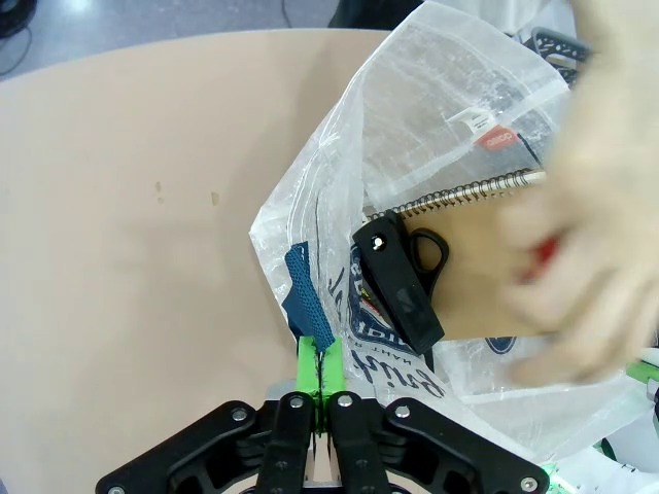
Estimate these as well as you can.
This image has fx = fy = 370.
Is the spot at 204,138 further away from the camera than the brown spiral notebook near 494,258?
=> yes
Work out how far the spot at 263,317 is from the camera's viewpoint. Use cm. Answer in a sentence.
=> The range from the camera to the spot at 263,317 is 36.1 cm.
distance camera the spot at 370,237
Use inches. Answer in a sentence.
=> From where the picture was taken, the spot at 370,237 is about 10.9 in away.
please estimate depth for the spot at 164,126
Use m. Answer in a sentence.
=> Relative to the camera, the spot at 164,126 sits at a depth of 0.343 m.
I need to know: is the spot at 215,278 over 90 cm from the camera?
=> no
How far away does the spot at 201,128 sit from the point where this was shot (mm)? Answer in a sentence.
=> The estimated depth of the spot at 201,128 from the camera is 352 mm.
